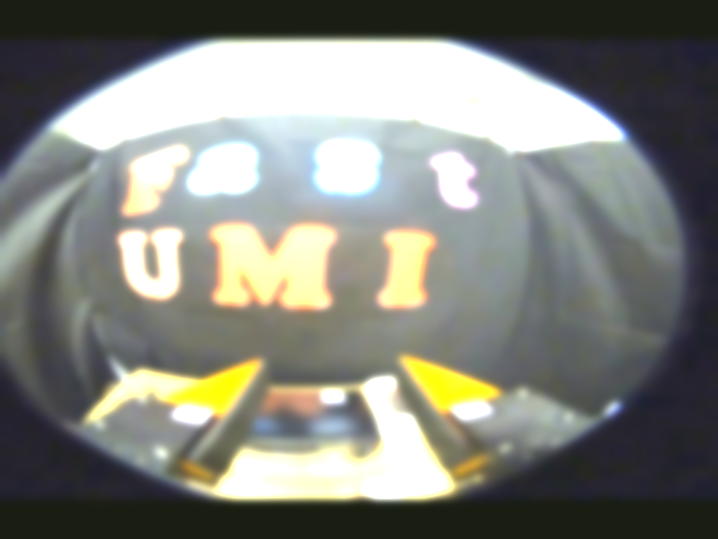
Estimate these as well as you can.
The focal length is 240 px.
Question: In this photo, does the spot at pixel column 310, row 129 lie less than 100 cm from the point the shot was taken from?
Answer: yes

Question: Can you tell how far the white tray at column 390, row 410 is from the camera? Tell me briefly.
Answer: Roughly 51.2 cm.

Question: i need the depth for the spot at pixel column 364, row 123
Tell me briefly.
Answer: Looks like 78.0 cm.

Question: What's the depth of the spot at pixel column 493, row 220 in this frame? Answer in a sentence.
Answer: Its depth is about 89.6 cm.

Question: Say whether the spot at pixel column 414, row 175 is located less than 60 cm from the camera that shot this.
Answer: no

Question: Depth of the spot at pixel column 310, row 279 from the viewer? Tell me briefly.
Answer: Roughly 78.0 cm.

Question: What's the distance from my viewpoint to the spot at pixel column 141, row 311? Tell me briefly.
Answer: Looks like 67.7 cm.

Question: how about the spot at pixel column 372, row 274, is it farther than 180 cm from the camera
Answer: no

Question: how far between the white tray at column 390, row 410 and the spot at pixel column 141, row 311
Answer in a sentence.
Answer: The distance is about 98.8 cm.

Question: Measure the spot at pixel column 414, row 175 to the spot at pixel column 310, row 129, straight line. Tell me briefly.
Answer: Estimated: 42.8 cm.

